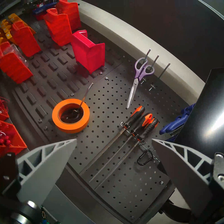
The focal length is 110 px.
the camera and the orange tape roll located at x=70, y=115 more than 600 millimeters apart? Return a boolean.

false

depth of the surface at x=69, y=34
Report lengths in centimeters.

The camera is 46.4 centimeters from the surface at x=69, y=34.

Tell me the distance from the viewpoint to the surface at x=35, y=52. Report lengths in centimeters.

About 46.2 centimeters.

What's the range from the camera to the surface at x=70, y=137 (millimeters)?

Looks like 374 millimeters.

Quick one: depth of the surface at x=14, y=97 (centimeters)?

About 40.2 centimeters.

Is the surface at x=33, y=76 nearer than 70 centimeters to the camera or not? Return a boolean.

true

